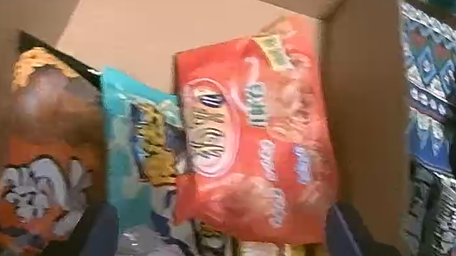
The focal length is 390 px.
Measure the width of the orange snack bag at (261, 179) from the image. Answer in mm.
Probably around 84 millimeters.
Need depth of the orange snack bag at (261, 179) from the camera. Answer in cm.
Maybe 21.0 centimeters.
